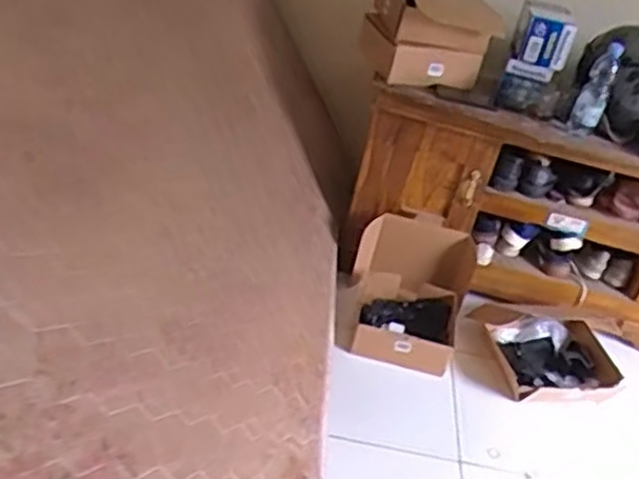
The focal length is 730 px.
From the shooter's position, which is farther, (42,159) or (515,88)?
(515,88)

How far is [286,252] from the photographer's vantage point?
1.80 meters

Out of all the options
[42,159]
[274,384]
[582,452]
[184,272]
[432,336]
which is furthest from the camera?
[432,336]

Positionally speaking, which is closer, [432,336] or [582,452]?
[582,452]

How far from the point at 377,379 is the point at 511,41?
87.8 centimetres

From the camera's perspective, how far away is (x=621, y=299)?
6.484 ft

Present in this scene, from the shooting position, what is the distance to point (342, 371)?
1.72 metres

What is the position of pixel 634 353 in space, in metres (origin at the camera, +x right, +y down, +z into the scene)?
(0.844, 0.305, 1.946)

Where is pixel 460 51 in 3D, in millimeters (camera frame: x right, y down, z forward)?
(344, -459, 1783)

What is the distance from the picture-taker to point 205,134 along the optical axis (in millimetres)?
1535

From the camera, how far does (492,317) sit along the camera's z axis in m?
1.92

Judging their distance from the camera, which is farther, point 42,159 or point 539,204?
point 539,204

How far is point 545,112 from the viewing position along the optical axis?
179.1 cm

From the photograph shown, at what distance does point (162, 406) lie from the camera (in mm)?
1031

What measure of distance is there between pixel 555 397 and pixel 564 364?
0.11 meters

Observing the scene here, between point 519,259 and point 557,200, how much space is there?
20.7cm

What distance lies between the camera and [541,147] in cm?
180.6

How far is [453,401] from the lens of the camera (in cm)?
172.2

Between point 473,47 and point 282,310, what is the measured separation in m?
0.81

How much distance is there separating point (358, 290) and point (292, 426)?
0.68m

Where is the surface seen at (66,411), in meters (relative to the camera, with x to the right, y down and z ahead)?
(-0.300, 0.204, 0.874)

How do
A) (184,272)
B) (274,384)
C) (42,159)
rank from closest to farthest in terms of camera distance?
1. (42,159)
2. (184,272)
3. (274,384)

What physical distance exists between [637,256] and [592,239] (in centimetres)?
12.4
